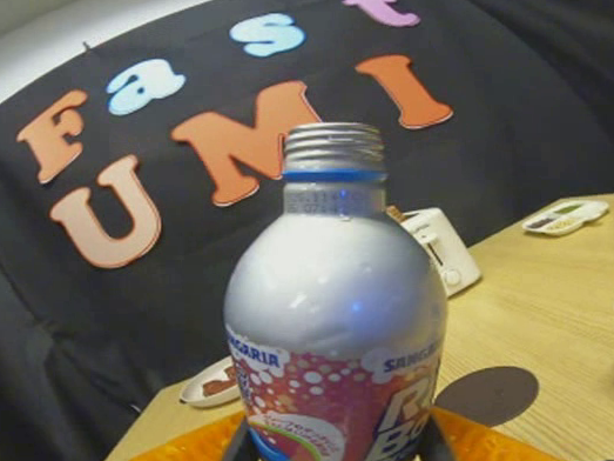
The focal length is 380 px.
Using depth, how far is the spot at pixel (235,304) from the capless juice bottle at (334,347)?
Answer:
1.2 inches
Checking: how far is the spot at pixel (281,240) from my camera right now?
Answer:
3.8 inches
What's the depth to the spot at pixel (294,31)?
Answer:
28.4 inches
Tell me the distance from the camera to the spot at pixel (339,340).
Answer:
3.2 inches
Depth of the capless juice bottle at (334,347) from the viewer?
Answer:
3.2 inches
More than 4.6 inches between the camera and the spot at pixel (318,296)? Yes or no?
Answer:
No
For this image, is the spot at pixel (412,256) less than 7 inches away from the camera? Yes or no?
Answer:
Yes
depth of the spot at pixel (235,304)
Answer:
3.8 inches
